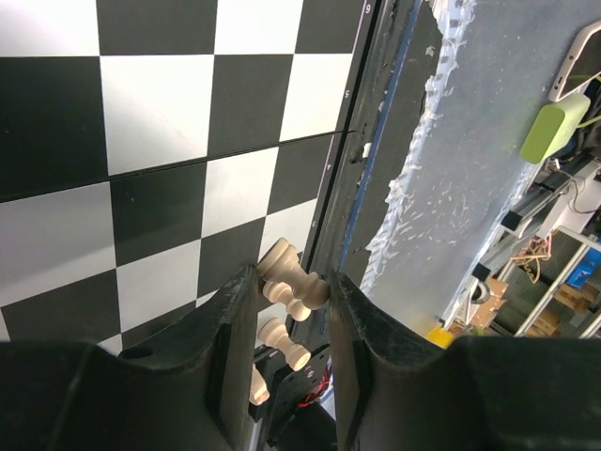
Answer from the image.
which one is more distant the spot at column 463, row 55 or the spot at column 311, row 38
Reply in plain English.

Checking the spot at column 463, row 55 against the spot at column 311, row 38, the farther from the camera turns out to be the spot at column 463, row 55.

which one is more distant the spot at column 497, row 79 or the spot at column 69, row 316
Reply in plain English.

Checking the spot at column 497, row 79 against the spot at column 69, row 316, the farther from the camera turns out to be the spot at column 497, row 79.

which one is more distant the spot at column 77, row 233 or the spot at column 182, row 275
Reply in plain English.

Checking the spot at column 77, row 233 against the spot at column 182, row 275, the farther from the camera turns out to be the spot at column 182, row 275.

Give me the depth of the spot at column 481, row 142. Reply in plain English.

Relative to the camera, the spot at column 481, row 142 sits at a depth of 40.0 centimetres.

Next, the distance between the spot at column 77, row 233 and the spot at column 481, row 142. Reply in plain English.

The estimated distance from the spot at column 481, row 142 to the spot at column 77, row 233 is 37.9 centimetres.

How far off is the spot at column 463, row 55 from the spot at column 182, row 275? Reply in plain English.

The estimated distance from the spot at column 463, row 55 to the spot at column 182, row 275 is 24.0 centimetres.

